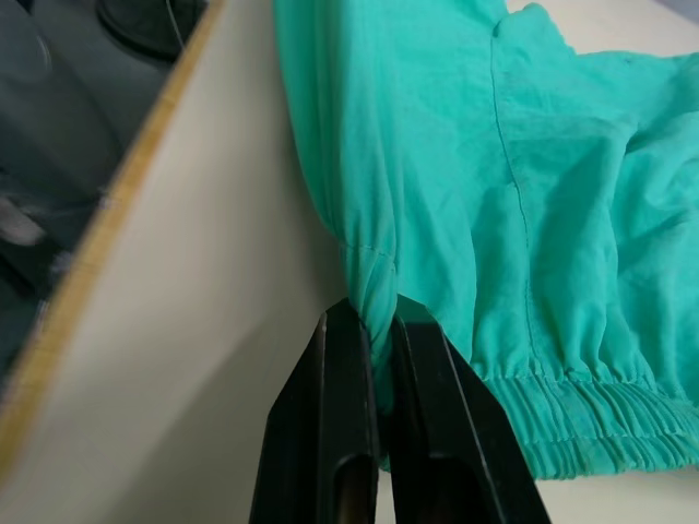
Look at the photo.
the point at (213, 218) depth from viewpoint = 128 millimetres
distance camera to the point at (233, 241) = 125 millimetres
real distance the point at (200, 39) to the point at (591, 312) = 175 millimetres
